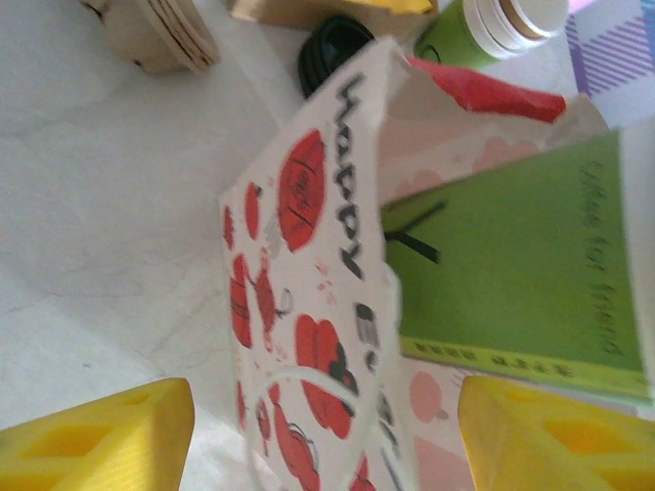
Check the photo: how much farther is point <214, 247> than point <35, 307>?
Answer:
6.2 centimeters
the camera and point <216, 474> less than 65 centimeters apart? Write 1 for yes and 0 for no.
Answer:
1
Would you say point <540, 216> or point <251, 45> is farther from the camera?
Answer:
point <251, 45>
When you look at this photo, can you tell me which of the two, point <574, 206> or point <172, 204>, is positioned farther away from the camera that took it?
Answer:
point <172, 204>
